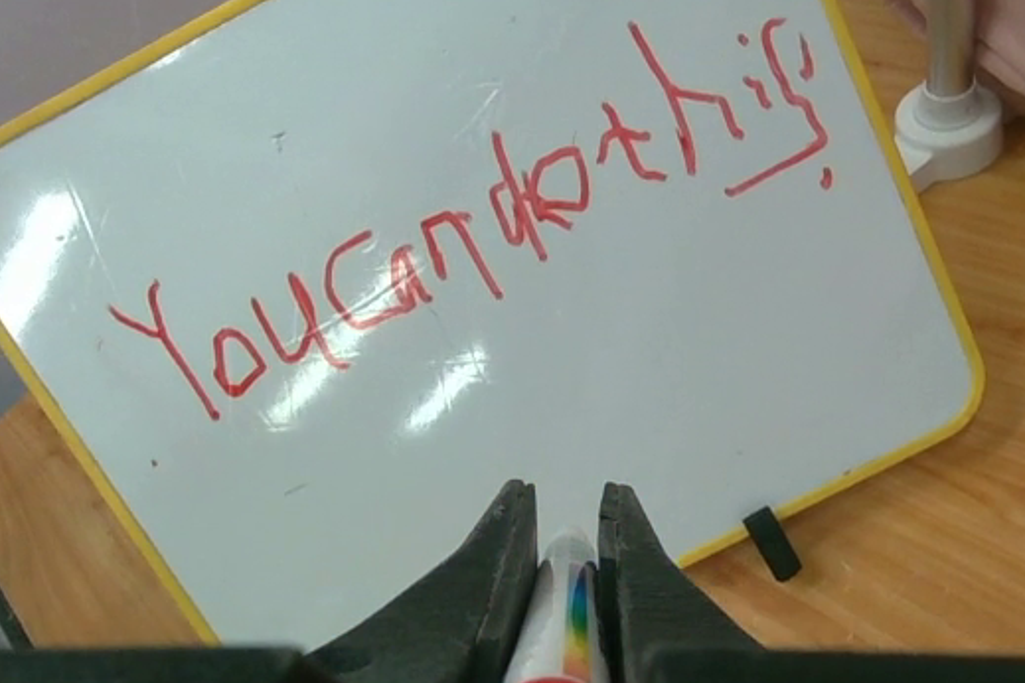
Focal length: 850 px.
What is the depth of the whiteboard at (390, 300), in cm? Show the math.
True span: about 34.7 cm
Edges: (66, 435), (873, 101)
Apparent span = sqrt((873 - 66)^2 + (435 - 101)^2) = 873 px
Depth = focal length * true span / apparent span = 850 * 34.7 / 873 = 33.8 cm
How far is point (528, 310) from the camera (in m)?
0.339
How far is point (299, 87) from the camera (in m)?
0.316
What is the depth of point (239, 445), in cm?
34.4
